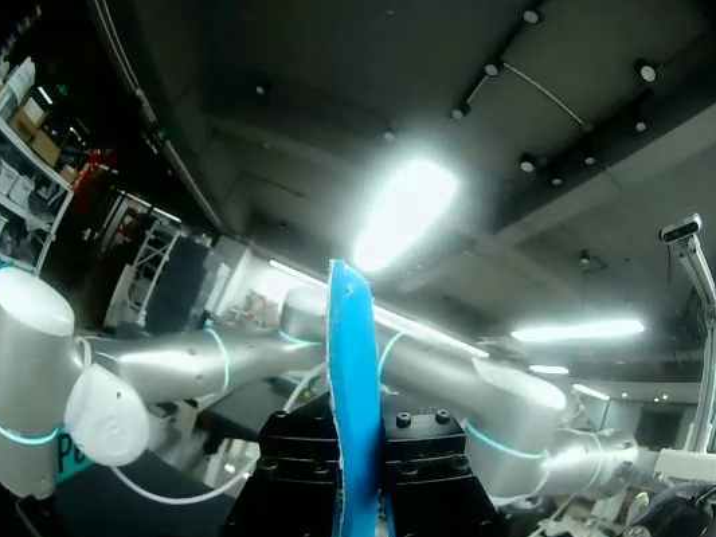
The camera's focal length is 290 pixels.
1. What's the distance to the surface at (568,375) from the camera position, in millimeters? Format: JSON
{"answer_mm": 5524}
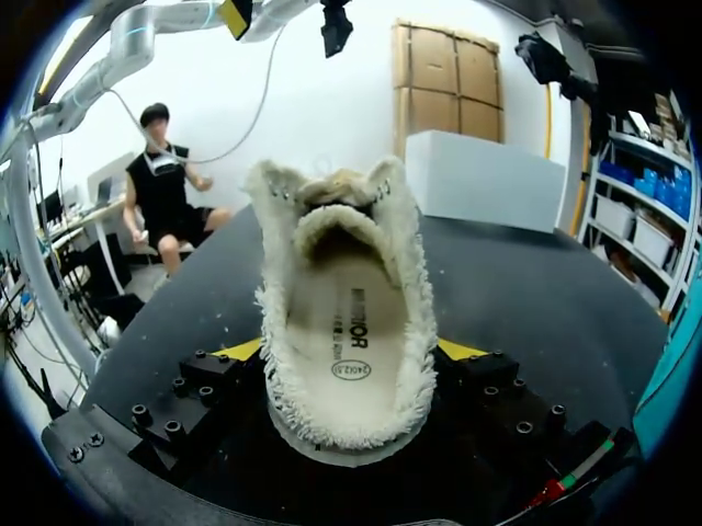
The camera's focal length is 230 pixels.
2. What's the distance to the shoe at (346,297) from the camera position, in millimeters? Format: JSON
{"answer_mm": 135}
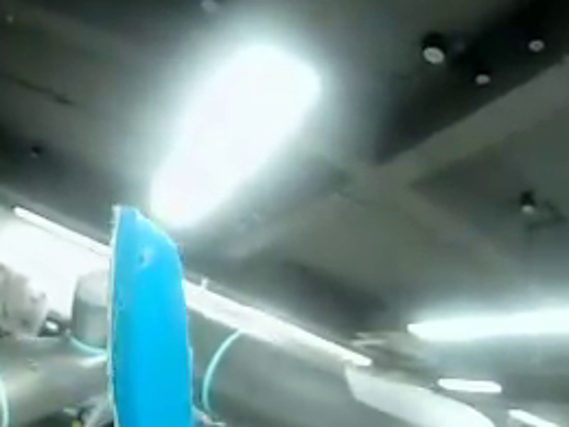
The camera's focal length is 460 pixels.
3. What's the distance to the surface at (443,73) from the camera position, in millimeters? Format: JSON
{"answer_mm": 2640}
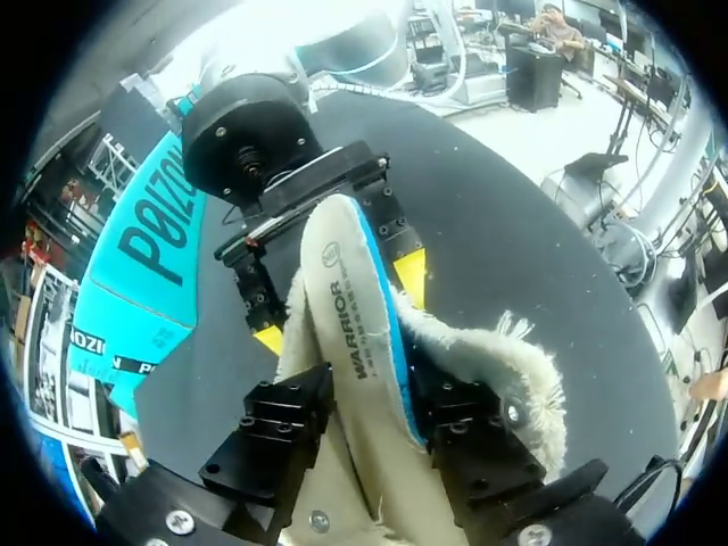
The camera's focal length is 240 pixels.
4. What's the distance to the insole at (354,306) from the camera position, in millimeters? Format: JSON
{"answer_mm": 108}
